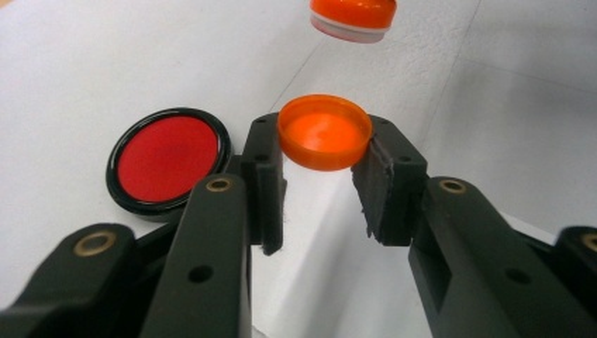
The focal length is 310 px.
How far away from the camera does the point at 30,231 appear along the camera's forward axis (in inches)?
6.41

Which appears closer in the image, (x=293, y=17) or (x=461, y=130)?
(x=461, y=130)

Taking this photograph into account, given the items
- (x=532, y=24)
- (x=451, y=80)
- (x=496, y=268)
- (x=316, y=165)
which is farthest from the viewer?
(x=532, y=24)

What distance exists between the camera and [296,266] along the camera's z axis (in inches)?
5.59

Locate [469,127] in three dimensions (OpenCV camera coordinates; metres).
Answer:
(0.099, -0.024, 0.175)

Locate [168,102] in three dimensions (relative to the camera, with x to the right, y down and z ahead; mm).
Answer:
(-87, -45, 204)

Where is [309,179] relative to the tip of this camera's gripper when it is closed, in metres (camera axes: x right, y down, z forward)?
(0.001, 0.010, 0.058)

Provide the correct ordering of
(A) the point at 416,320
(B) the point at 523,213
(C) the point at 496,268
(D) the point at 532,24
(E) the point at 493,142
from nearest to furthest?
(C) the point at 496,268, (A) the point at 416,320, (B) the point at 523,213, (E) the point at 493,142, (D) the point at 532,24

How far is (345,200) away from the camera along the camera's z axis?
157 millimetres

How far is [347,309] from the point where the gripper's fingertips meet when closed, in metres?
0.07

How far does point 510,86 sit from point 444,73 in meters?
0.04

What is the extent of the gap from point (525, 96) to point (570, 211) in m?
0.07

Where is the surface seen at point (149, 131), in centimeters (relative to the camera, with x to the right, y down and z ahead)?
(-8.6, -2.2, 17.6)

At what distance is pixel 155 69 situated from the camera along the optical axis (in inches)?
8.76

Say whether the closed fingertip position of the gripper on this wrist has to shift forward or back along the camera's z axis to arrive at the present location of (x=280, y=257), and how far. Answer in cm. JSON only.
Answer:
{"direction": "forward", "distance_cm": 3.7}

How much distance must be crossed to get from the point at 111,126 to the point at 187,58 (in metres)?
0.07

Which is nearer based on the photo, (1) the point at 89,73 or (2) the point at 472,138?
(2) the point at 472,138

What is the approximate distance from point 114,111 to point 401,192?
20.4 centimetres

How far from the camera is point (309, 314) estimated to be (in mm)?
131

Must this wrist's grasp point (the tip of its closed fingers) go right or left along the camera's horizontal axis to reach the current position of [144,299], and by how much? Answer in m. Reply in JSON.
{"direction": "left", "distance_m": 0.032}

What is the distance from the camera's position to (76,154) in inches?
7.39

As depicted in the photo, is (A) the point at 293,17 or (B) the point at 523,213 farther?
(A) the point at 293,17

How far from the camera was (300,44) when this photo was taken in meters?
0.22

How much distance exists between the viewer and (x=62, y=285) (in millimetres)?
41

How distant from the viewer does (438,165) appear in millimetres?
164

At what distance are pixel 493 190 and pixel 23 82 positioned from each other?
0.32 meters

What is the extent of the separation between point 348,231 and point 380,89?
9.8 centimetres
